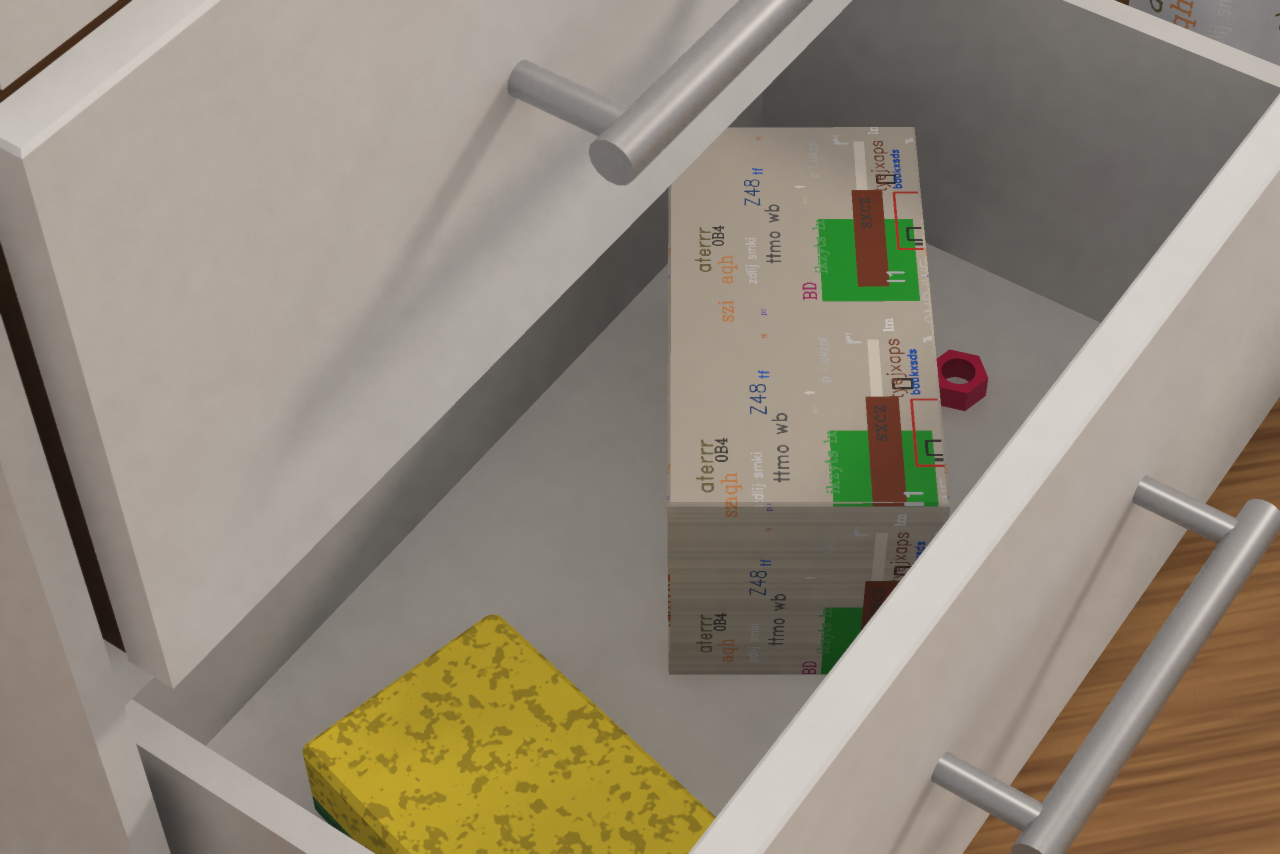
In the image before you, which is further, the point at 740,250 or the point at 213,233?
the point at 740,250

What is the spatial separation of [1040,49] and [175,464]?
1.118 feet

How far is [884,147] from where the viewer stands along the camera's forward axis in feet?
2.270

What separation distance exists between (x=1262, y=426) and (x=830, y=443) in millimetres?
184

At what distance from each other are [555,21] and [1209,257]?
0.178m

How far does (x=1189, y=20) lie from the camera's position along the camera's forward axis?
0.686 metres

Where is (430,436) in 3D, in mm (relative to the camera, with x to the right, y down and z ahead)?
(-60, 3, 683)

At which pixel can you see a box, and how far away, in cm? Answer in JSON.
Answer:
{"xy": [797, 395], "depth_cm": 63.0}

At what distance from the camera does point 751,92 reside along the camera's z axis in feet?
1.915

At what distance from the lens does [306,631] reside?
2.203 ft

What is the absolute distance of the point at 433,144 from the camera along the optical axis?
1.535 ft

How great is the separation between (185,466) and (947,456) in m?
0.323

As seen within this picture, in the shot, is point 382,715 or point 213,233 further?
point 382,715

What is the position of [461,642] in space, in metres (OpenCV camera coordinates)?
(-0.048, 0.057, 0.637)

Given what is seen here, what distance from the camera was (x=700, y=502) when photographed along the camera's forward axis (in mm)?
607

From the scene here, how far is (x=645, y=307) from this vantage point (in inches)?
29.79

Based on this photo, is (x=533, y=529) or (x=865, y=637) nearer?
(x=865, y=637)

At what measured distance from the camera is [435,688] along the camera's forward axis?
62.8 cm
